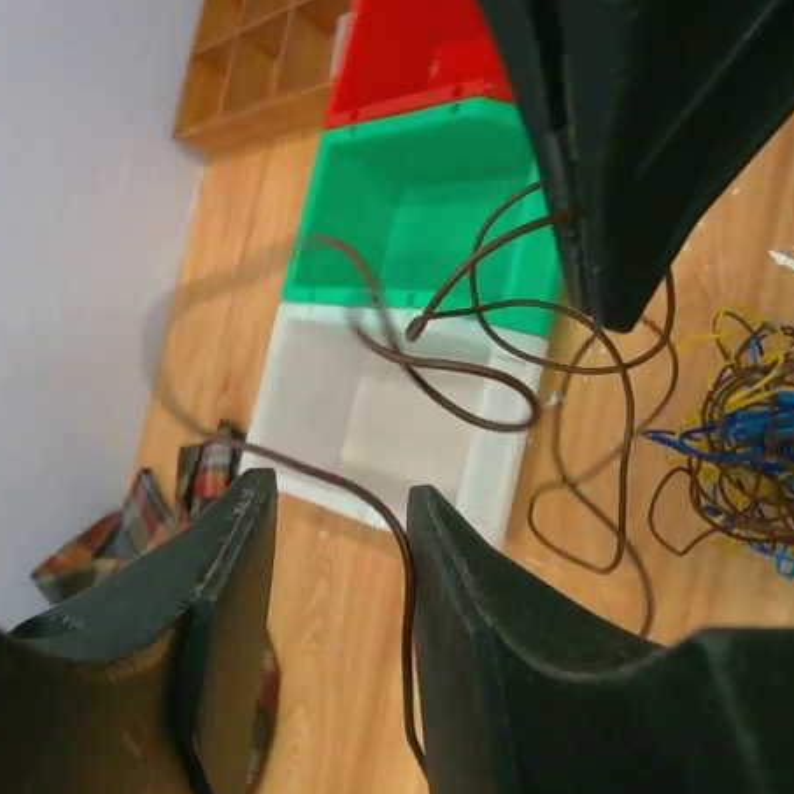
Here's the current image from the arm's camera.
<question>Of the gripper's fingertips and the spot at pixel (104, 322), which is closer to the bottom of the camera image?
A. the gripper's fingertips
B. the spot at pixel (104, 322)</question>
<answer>A</answer>
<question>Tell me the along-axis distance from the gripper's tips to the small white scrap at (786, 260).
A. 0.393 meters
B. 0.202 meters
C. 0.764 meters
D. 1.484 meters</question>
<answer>B</answer>
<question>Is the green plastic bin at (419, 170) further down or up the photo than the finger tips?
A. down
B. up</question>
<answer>B</answer>
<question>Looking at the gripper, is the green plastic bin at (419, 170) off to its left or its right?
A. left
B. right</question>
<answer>B</answer>
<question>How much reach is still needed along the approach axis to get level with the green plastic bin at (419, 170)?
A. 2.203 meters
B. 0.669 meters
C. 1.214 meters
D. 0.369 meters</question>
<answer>D</answer>
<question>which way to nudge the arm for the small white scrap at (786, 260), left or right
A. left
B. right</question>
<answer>B</answer>
